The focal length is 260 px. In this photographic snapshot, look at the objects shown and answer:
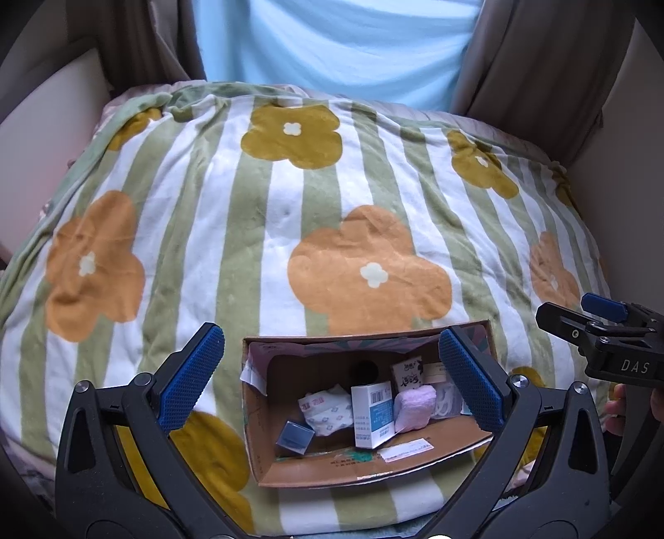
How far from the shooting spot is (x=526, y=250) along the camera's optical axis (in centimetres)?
49.5

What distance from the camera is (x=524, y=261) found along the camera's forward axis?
18.93 inches

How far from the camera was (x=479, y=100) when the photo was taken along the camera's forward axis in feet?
2.327

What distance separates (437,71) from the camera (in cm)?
74.7

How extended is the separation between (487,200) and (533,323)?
1.101ft

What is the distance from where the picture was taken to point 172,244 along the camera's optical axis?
0.433m

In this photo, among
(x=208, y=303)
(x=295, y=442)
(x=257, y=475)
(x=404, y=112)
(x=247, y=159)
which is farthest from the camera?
(x=404, y=112)

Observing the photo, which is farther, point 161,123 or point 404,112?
point 404,112

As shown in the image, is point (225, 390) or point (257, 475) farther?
point (225, 390)

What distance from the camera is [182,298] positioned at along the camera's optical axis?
0.394 meters

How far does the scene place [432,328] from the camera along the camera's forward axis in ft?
0.970

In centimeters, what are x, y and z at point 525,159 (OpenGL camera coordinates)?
(71.1, 37.3, -67.2)

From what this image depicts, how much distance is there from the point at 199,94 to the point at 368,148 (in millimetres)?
605

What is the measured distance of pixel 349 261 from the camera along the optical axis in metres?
0.470

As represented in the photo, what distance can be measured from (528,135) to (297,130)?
0.963m

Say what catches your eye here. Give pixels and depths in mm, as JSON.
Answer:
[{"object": "pale blue pane", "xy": [332, 42], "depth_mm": 768}, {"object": "small dark blue cube", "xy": [296, 435], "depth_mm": 288}, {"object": "flowered striped blanket", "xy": [232, 231], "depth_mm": 467}, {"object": "white-and-blue carton", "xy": [371, 414], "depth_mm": 291}, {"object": "patterned white packet", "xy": [327, 413], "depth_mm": 306}, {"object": "open cardboard box", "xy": [332, 470], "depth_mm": 237}]

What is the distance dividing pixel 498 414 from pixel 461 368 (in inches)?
1.17

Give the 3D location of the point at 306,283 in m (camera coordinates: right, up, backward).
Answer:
(-0.039, -0.037, -0.442)
